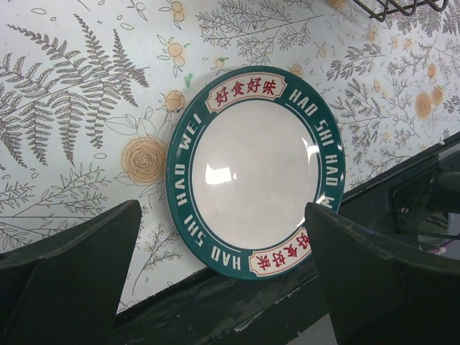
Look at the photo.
* **the plate at (256, 152) distance from fingertips:** 14.5 cm.
